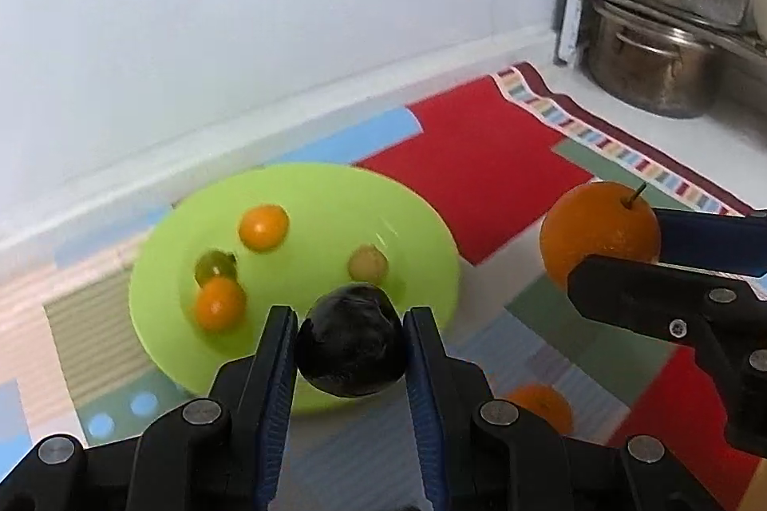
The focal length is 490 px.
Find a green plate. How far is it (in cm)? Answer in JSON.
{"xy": [339, 211], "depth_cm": 36.9}
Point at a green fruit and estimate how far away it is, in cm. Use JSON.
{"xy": [215, 265], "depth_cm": 30.3}
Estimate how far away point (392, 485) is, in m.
0.215
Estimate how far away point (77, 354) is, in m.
0.274
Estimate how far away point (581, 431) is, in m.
0.229
